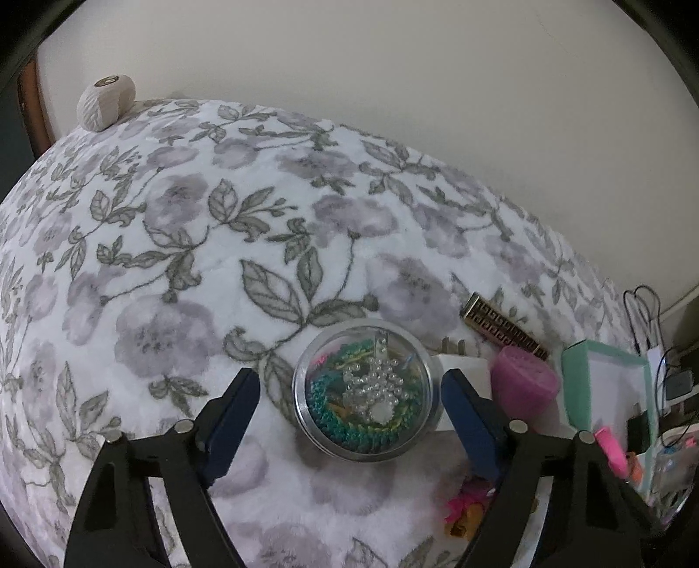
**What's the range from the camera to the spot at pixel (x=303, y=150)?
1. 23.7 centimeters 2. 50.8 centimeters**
1.

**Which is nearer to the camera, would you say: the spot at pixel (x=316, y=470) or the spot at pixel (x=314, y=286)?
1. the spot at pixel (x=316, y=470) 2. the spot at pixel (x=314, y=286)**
1.

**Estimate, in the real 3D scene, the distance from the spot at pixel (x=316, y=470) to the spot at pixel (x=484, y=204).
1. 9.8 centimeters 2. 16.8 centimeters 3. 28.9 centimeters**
3.

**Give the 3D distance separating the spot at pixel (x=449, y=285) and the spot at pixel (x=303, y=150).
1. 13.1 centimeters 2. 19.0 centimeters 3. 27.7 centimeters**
2.

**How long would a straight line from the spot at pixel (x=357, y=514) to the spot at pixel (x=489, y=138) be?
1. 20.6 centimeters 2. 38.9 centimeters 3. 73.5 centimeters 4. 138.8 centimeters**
2.

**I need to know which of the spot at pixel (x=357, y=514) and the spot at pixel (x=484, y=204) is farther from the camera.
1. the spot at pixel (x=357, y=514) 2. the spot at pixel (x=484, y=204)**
2.

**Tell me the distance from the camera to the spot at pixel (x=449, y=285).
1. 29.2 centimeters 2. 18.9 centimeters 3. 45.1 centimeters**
2.

